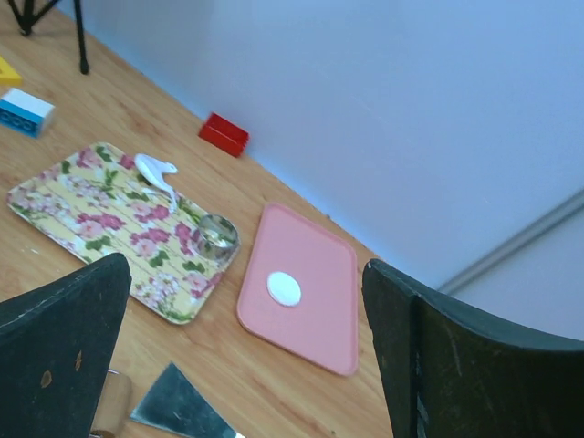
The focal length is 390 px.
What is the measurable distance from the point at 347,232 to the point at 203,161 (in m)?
0.362

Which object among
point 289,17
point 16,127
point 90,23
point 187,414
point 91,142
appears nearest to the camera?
point 187,414

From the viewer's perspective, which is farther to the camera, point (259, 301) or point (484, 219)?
point (484, 219)

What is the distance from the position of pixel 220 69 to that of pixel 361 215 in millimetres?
442

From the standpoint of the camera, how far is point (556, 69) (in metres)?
0.654

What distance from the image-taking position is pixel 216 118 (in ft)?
2.766

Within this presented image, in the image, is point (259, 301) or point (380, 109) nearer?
point (259, 301)

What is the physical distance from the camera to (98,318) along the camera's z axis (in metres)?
0.112

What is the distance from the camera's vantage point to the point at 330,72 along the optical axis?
0.759 meters

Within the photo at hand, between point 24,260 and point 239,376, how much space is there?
1.021ft

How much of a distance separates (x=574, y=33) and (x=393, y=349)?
725 millimetres

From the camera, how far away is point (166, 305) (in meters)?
0.524

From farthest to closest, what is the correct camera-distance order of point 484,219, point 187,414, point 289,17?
point 484,219, point 289,17, point 187,414

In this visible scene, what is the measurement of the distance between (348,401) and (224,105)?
0.634 m

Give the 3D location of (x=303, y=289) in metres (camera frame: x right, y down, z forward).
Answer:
(0.019, 0.124, 0.691)

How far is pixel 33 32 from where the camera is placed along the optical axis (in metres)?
0.742

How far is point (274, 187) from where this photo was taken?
33.38 inches

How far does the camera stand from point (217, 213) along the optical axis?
64.9 cm

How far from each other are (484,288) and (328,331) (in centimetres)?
37.9

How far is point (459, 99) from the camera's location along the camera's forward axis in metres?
0.715

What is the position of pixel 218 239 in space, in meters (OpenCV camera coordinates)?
(-0.124, 0.034, 0.650)

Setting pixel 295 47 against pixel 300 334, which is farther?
pixel 295 47

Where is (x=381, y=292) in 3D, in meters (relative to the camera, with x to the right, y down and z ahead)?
(0.027, 0.022, 0.122)
